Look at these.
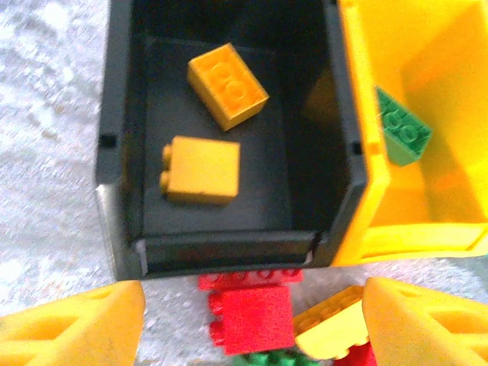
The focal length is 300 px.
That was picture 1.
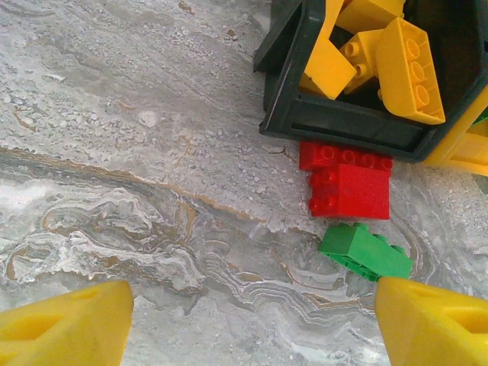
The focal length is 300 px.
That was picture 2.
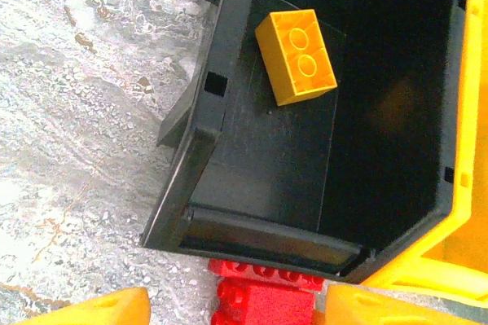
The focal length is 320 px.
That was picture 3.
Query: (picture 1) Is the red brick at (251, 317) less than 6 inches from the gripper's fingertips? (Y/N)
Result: Y
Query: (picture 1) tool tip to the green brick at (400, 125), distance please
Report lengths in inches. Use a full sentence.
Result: Measured from the fingertips, the green brick at (400, 125) is 8.1 inches away.
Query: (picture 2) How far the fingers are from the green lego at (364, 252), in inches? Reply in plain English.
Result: Straight-line range from the fingertips to the green lego at (364, 252): 4.4 inches.
